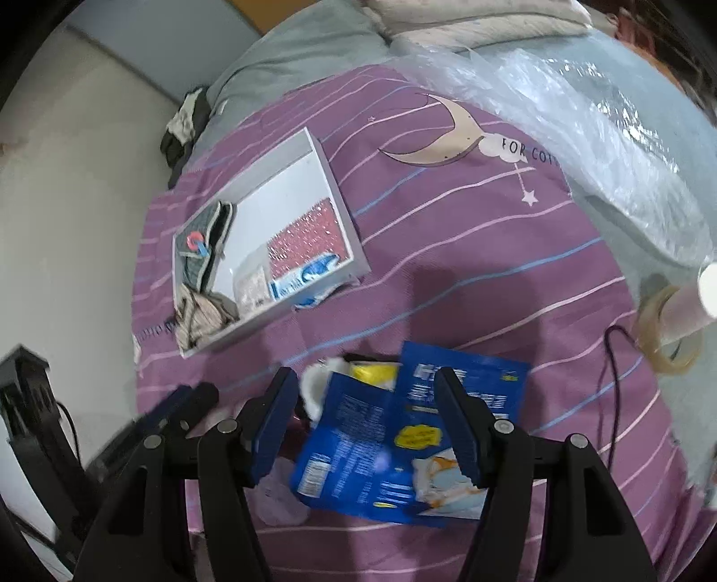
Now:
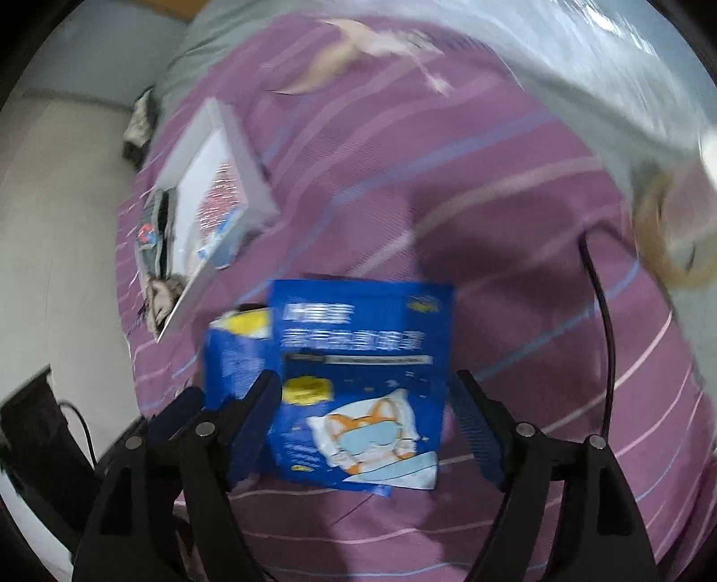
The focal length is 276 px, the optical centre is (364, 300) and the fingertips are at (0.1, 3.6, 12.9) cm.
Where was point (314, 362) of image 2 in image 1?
[430, 413]
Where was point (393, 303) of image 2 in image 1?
[492, 373]
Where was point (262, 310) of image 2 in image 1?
[386, 364]
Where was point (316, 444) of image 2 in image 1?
[413, 482]
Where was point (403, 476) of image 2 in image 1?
[469, 508]
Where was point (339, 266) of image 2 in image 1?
[447, 337]
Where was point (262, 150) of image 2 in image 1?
[354, 202]
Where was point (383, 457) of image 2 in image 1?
[460, 493]
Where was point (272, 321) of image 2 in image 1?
[398, 376]
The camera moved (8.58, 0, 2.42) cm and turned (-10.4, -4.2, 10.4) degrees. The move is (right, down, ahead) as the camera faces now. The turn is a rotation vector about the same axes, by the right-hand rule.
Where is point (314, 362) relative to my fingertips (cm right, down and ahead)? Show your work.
Same point in image 1: (430, 413)
Lens distortion: small
With the camera's turn undone = (430, 413) rotated by (10.4, 4.2, -10.4) degrees = (462, 345)
Parallax in x = 462 − 314 = 148 px
Pixels from centre = 462 − 364 = 98 px
Depth = (focal length × move right − pixels from centre × move ahead) ÷ parallax = (276 × 8.58 − 98 × 2.42) ÷ 148 = (2368.08 − 237.16) ÷ 148 = 2130.92 ÷ 148 = 14.4 cm
Right of the camera = (x − centre x) × depth ÷ focal length = (314 − 364) × 14.4 ÷ 276 = -2.6 cm
Down from the camera = (y − centre y) × depth ÷ focal length = (362 − 300) × 14.4 ÷ 276 = 3.2 cm
From the fingertips = (right, down, depth) − fingertips = (-2.6, 3.2, 14.4) − (0.1, 3.6, 12.9) = (-2.7, -0.4, 1.5) cm
Between the fingers? no
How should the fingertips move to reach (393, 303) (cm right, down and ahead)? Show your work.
Same point in image 1: (492, 373)
Lens distortion: too large to triangulate
Estimated depth ≈ 13.6 cm
Right of the camera = (x − centre x) × depth ÷ focal length = (393 − 364) × 13.6 ÷ 276 = 1.4 cm
Down from the camera = (y − centre y) × depth ÷ focal length = (303 − 300) × 13.6 ÷ 276 = 0.1 cm
From the fingertips = (right, down, depth) − fingertips = (1.4, 0.1, 13.6) − (0.1, 3.6, 12.9) = (1.3, -3.5, 0.7) cm
Between the fingers? no
